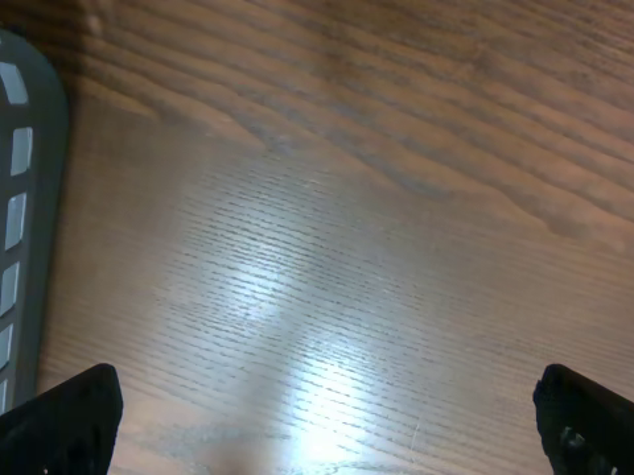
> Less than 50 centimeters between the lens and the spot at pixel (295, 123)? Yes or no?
Yes
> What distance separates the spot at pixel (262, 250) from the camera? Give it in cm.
I'd estimate 25.4 centimeters.
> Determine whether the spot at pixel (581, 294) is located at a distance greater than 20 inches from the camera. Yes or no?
No
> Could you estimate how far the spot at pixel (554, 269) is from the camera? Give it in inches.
9.5 inches, roughly.
